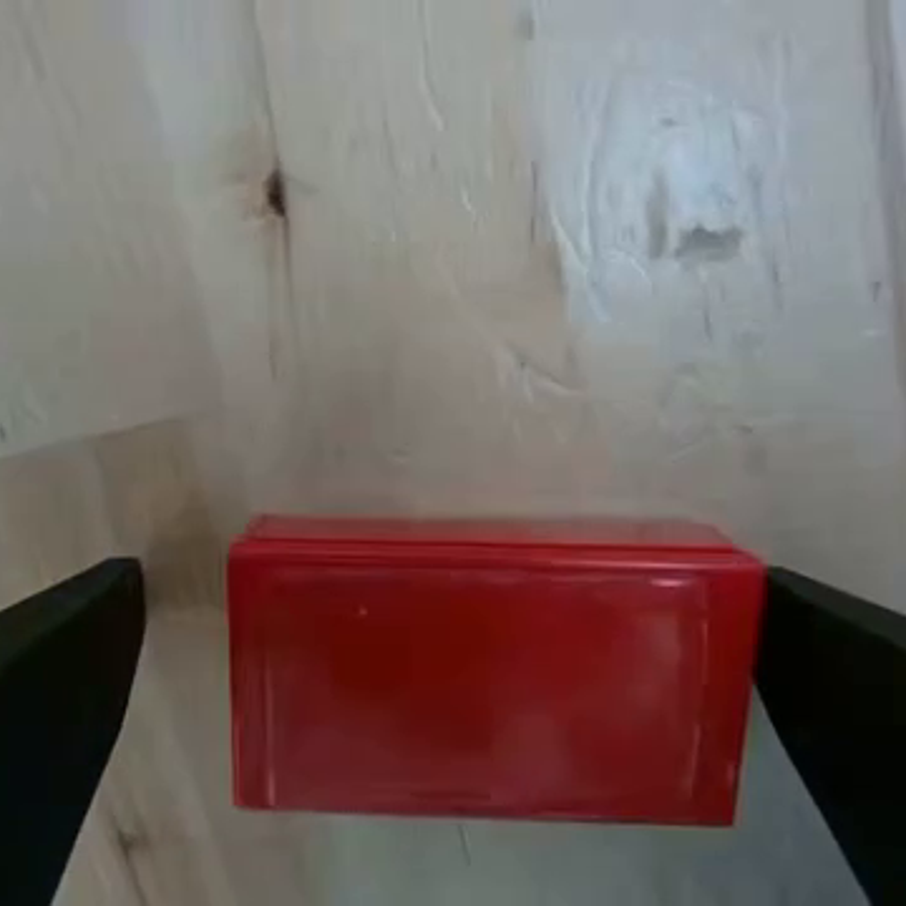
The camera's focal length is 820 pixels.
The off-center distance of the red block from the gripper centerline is 0.3 centimeters right.
